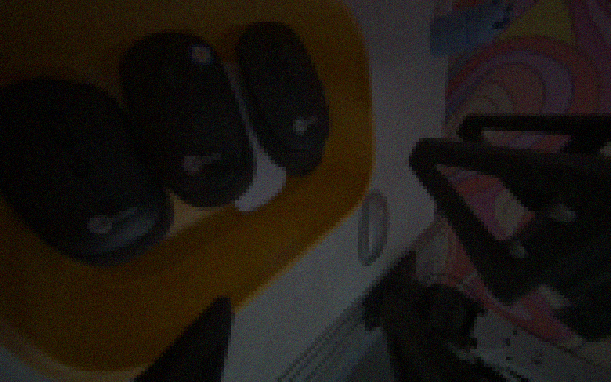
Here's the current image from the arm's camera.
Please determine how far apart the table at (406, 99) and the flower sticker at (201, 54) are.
Around 344 millimetres.
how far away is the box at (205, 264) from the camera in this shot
Roughly 169 millimetres.
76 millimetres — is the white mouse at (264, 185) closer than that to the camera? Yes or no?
No
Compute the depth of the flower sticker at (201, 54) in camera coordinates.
Close to 123 millimetres.
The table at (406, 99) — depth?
About 367 millimetres from the camera.
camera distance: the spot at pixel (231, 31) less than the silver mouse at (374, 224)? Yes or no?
Yes
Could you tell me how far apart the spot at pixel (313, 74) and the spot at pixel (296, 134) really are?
Best guess: 45 millimetres.
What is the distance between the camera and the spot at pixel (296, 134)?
Its depth is about 153 millimetres.
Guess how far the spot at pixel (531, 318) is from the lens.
Approximately 547 millimetres.
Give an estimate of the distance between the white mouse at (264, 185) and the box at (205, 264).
Close to 75 millimetres.
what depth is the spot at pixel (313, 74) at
Roughly 158 millimetres from the viewpoint.
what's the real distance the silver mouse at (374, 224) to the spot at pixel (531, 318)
Around 586 millimetres.
